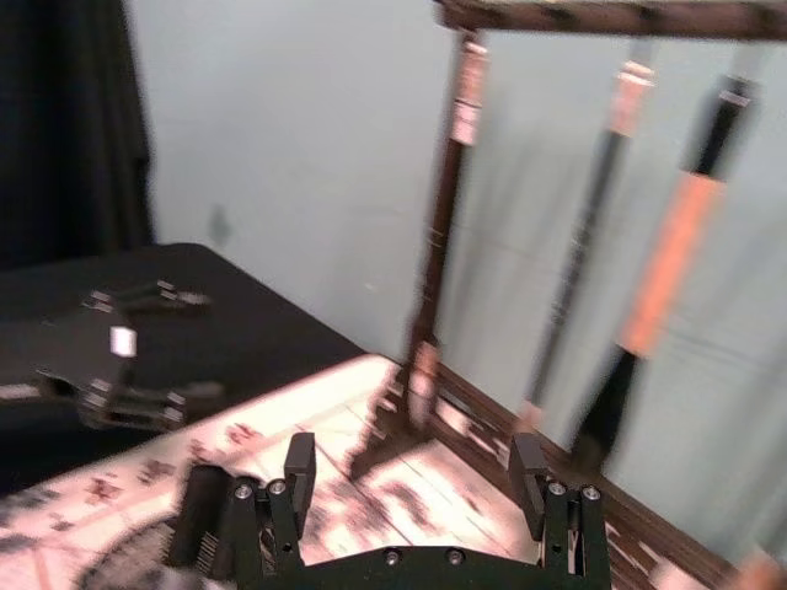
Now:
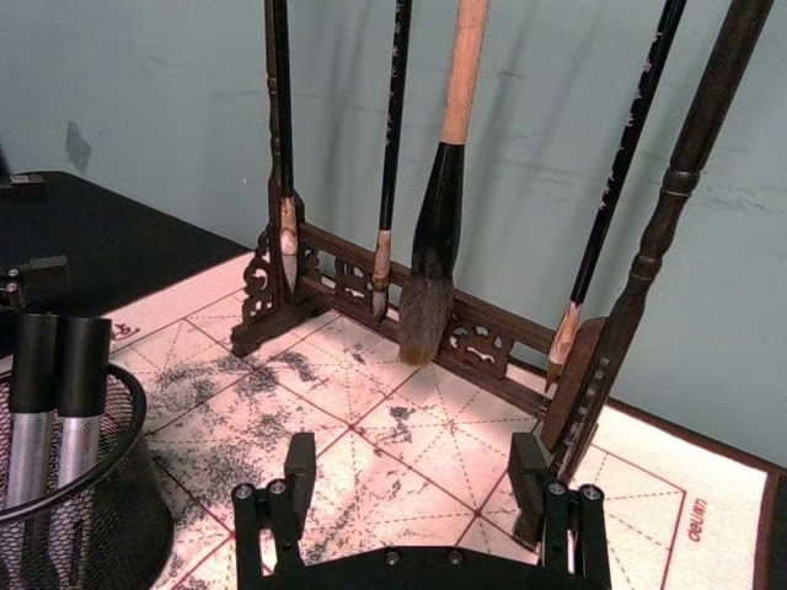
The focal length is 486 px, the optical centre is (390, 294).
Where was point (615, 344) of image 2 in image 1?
out of view
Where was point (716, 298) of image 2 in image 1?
out of view
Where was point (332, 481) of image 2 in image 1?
out of view
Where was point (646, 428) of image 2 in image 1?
out of view
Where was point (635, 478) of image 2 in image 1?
out of view
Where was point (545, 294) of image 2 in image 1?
out of view
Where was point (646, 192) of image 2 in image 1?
out of view
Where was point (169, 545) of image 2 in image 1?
out of view
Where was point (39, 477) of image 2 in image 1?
out of view
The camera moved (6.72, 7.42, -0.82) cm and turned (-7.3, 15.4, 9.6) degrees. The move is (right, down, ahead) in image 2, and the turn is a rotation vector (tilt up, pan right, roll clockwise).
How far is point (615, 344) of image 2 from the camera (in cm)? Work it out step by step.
In image 1: out of view, so can't triangulate
Estimated depth ≈ 23.8 cm
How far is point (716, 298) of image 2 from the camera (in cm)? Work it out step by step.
In image 1: out of view, so can't triangulate
Estimated depth ≈ 31.9 cm
